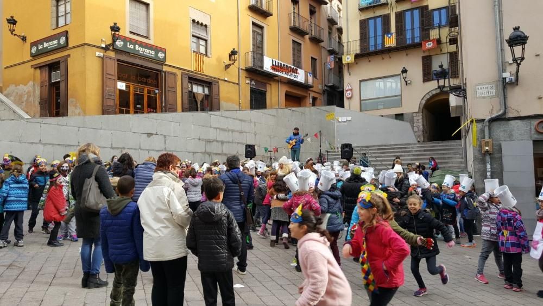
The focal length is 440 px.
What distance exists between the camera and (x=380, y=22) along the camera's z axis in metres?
28.9

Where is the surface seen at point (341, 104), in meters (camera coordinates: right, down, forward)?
(5.99, -4.19, 37.34)

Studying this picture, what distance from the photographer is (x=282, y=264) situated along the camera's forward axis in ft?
24.7

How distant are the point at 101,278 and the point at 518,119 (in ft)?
36.7

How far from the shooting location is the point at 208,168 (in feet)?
42.5

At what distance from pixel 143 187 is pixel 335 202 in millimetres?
3189

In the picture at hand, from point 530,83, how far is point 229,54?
17.2 m

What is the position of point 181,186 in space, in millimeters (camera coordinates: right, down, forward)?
(-931, 349, 4508)

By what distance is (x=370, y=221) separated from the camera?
12.9ft

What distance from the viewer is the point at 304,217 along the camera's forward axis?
3318mm

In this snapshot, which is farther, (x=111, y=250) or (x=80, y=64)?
(x=80, y=64)

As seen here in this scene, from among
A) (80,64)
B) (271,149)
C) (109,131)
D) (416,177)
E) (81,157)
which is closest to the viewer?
(81,157)

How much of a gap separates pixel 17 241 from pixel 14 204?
2.40 feet

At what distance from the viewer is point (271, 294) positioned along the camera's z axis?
5.77 metres

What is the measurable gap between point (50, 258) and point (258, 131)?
14750mm

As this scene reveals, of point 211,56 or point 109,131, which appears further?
point 211,56

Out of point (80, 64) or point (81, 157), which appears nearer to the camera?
point (81, 157)

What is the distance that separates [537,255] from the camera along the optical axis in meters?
6.43

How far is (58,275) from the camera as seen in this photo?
20.6 feet

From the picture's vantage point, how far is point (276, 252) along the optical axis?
849 cm

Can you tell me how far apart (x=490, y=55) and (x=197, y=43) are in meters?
15.9

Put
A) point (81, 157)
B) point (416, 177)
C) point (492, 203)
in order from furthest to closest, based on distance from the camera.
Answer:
point (416, 177)
point (492, 203)
point (81, 157)

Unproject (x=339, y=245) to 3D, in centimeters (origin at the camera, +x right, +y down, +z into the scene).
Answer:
(152, 207, 977)
